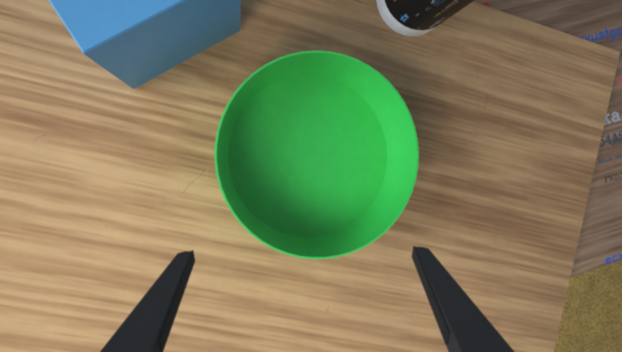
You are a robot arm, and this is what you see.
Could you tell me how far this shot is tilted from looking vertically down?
around 11 degrees
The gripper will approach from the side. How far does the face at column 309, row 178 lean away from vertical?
around 90 degrees
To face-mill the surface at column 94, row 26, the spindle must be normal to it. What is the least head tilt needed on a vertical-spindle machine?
around 0 degrees
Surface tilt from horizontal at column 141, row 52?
around 90 degrees
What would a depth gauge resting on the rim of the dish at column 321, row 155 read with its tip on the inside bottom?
around 1.6 inches
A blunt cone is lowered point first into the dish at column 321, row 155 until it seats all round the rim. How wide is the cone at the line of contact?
around 5.3 inches
